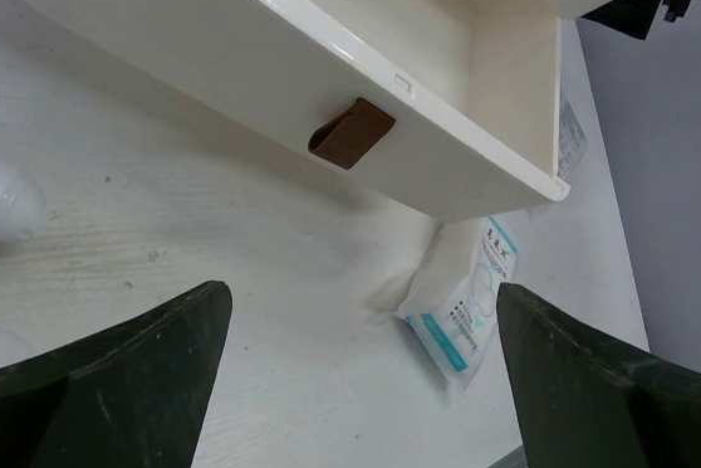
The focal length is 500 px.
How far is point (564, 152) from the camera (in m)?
0.521
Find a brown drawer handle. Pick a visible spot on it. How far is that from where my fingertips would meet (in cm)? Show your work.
Where the fingertips would meet: pixel (361, 293), depth ≈ 14.9 cm
Brown drawer handle: pixel (344, 139), depth ≈ 21.2 cm
Forward = object depth − fingertip depth = 21.2 − 14.9 = 6.3 cm
Right of the fingertips ≈ -0.9 cm
Down from the fingertips ≈ -5.9 cm
Distance = √(forward² + right² + down²) = √(6.3² + (-0.9)² + (-5.9)²) = 8.7 cm
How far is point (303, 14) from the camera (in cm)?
16.9
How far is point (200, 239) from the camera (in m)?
0.282
